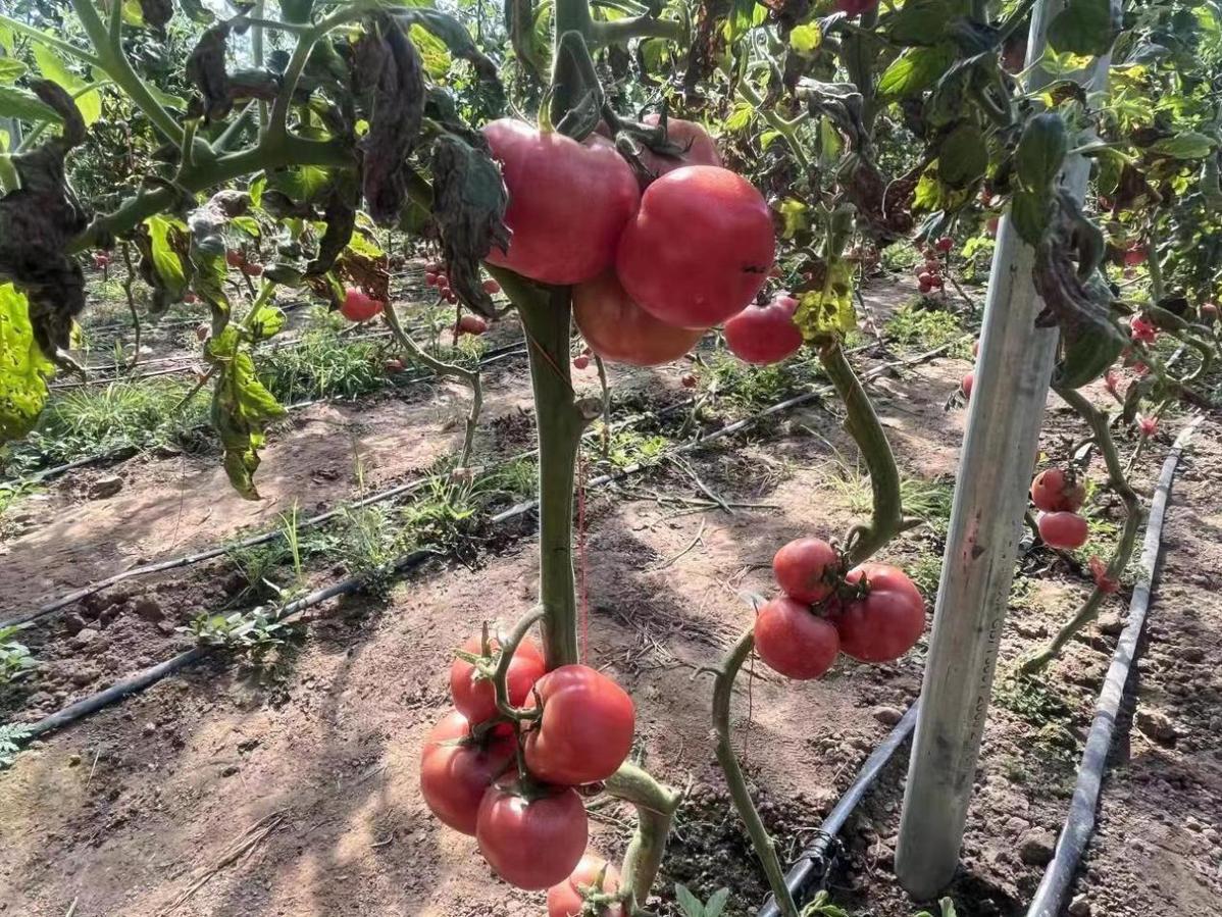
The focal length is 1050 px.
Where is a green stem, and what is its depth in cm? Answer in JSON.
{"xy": [554, 457], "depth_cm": 56.1}
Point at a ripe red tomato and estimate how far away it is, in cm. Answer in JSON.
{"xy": [697, 247], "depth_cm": 46.8}
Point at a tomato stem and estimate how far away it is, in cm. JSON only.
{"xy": [1123, 545], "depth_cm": 128.6}
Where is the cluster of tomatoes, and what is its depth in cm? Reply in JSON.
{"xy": [633, 236], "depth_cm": 48.4}
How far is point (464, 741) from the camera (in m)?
0.652
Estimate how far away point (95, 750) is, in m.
1.439
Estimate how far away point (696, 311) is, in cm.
48.9
